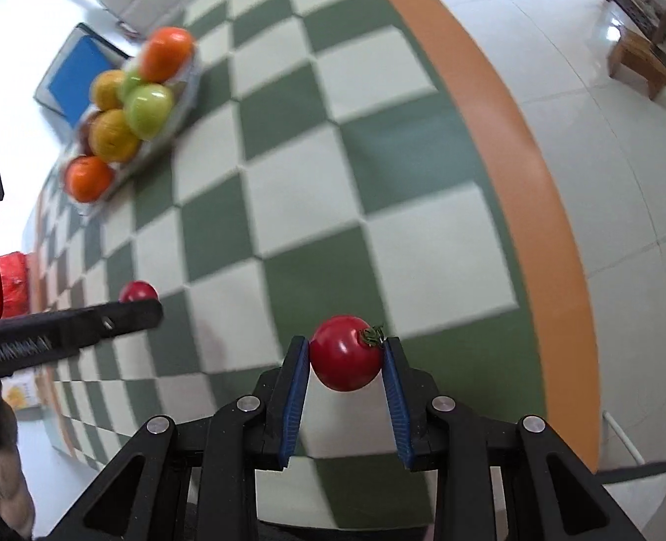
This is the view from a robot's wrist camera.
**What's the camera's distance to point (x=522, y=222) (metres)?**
around 0.158m

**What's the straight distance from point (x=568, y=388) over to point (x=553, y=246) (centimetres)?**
around 9.2cm

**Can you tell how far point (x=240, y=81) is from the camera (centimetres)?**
around 24.7cm

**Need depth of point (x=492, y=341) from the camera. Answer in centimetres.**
around 16.2cm

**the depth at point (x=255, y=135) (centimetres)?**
around 23.3cm

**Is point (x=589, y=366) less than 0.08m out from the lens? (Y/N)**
N

